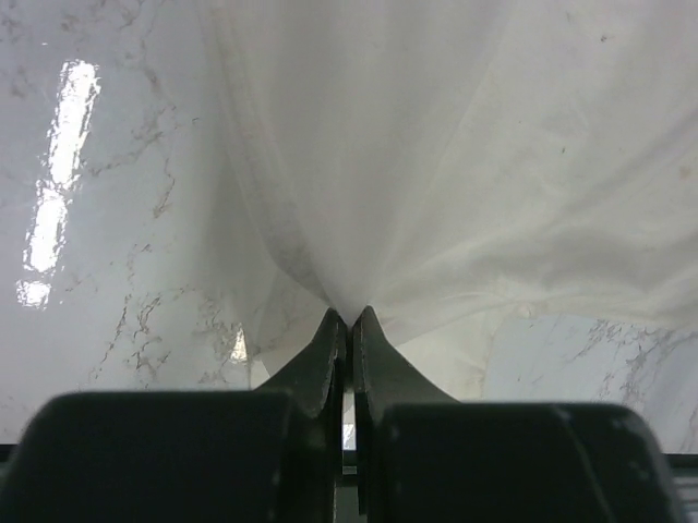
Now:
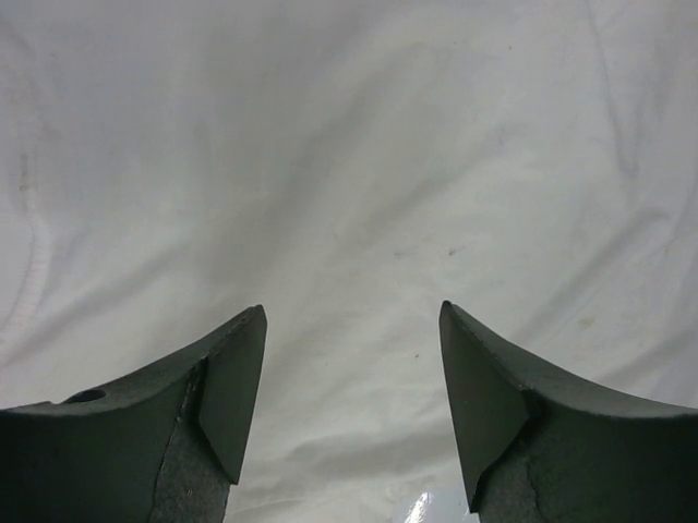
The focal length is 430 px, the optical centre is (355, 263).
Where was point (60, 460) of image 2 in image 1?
on the gripper
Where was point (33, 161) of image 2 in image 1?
out of view
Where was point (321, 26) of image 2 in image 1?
out of view
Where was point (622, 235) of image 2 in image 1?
out of view
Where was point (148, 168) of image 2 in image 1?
out of view
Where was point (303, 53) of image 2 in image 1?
out of view
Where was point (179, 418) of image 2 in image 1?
on the gripper
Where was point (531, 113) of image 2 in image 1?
out of view
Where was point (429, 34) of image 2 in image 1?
out of view
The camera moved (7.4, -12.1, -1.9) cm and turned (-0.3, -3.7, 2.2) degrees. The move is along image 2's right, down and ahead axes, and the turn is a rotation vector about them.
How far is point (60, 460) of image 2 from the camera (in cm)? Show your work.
Same point in image 1: it moves with the camera, so can't triangulate
Estimated depth ~ 5.2 cm
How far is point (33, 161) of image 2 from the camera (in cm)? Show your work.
Same point in image 1: out of view, so can't triangulate
Estimated depth ~ 18.4 cm
